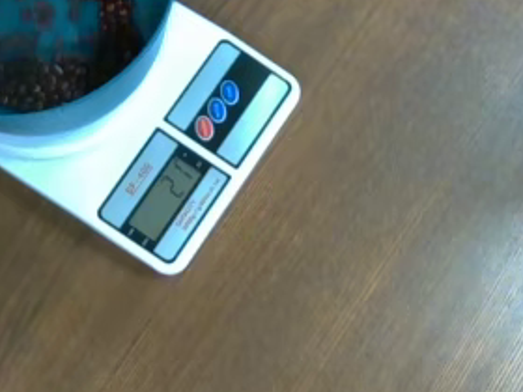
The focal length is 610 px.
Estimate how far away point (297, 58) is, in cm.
41.2
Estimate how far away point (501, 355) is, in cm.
37.6
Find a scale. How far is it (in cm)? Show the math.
Position in the image: (144, 172)
Edge pixels: (58, 204), (188, 10)
Apparent size = sqrt((188 - 58)**2 + (204 - 10)**2) = 234 px
True size ~ 15.3 cm
Distance = focal length * true size / apparent size = 610 * 15.3 / 234 = 39.9 cm
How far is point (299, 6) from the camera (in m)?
0.419
